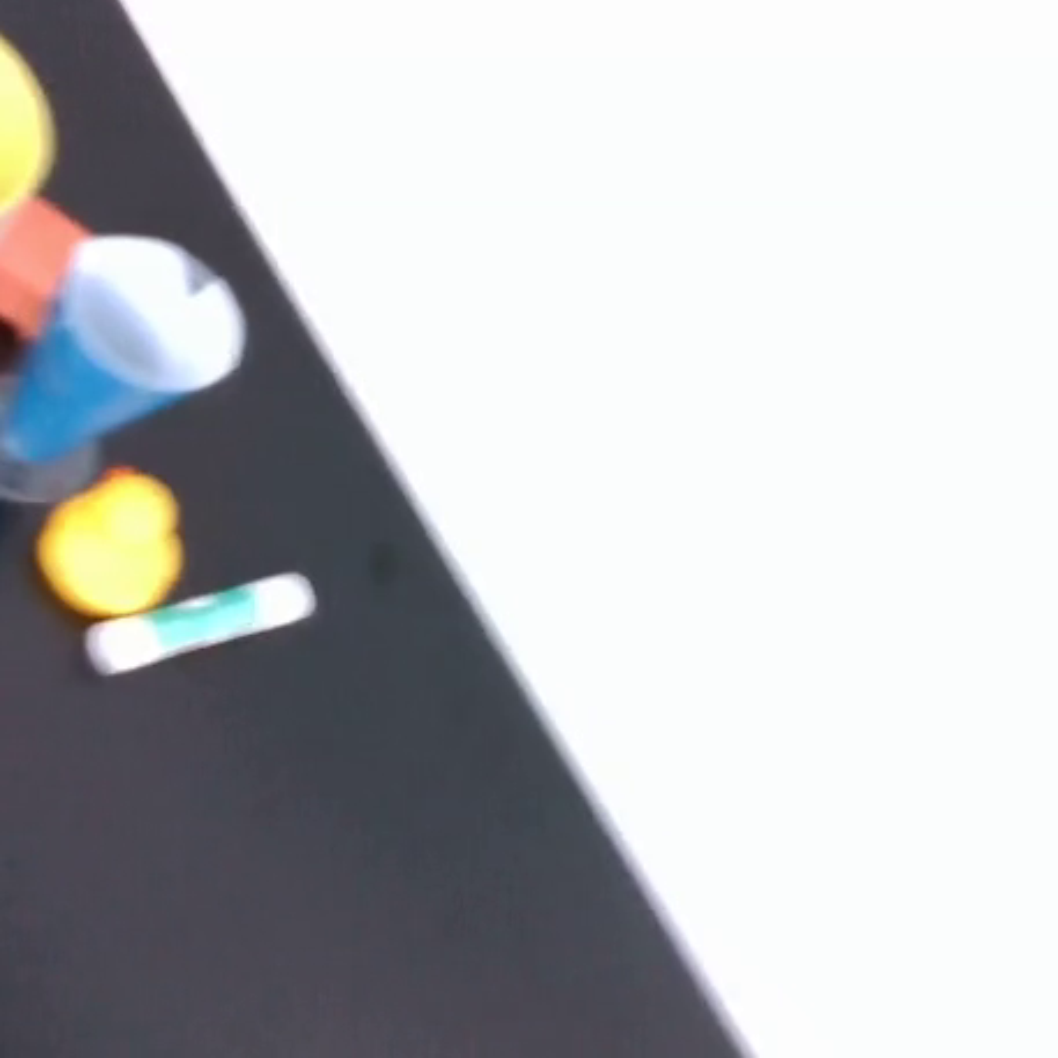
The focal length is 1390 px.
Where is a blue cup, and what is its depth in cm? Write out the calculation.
Pixel: (147, 327)
Edges: (67, 273), (136, 417)
Apparent size = √((136 - 67)² + (417 - 273)²) = 160 px
True size ≈ 5.5 cm
Depth = focal length · true size / apparent size = 1390 · 5.5 / 160 = 47.8 cm
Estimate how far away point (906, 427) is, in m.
0.594
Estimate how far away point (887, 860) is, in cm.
66.8
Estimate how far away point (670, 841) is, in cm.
73.6
